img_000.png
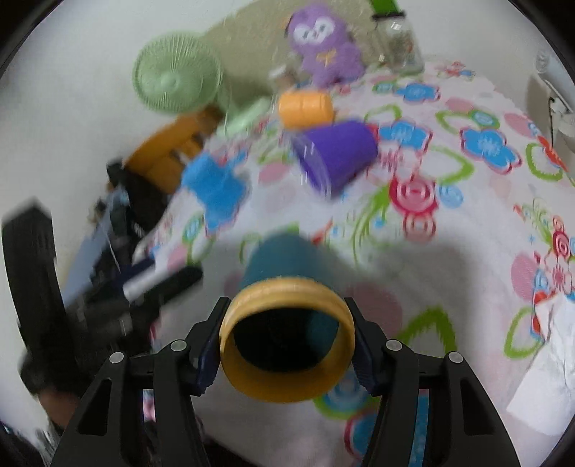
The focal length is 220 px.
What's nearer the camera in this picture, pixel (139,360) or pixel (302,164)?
pixel (139,360)
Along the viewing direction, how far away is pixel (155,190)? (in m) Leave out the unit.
0.930
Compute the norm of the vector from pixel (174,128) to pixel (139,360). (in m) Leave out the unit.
0.798
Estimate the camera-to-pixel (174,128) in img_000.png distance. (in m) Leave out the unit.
0.627
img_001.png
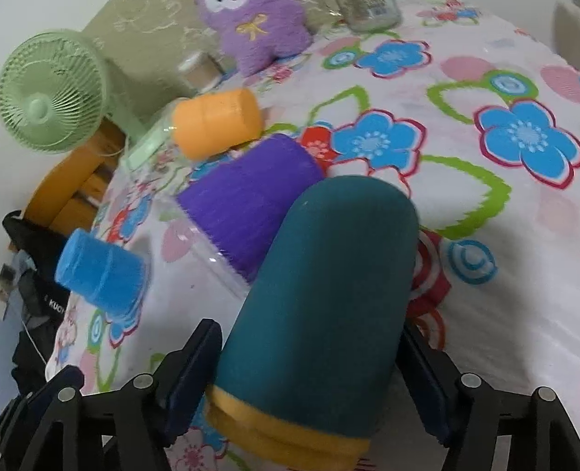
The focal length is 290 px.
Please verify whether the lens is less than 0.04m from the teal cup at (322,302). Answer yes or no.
no
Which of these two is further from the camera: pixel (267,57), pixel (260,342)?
pixel (267,57)
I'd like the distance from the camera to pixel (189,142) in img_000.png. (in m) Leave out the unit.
0.682
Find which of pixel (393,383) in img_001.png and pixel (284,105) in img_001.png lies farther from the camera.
pixel (284,105) in img_001.png
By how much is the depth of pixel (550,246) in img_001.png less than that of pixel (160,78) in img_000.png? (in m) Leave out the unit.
0.207
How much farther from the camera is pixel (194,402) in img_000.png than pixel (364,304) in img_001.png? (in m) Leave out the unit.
0.092
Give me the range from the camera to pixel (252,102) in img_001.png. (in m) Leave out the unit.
0.249
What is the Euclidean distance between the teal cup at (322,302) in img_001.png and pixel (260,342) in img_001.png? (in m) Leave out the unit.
0.022
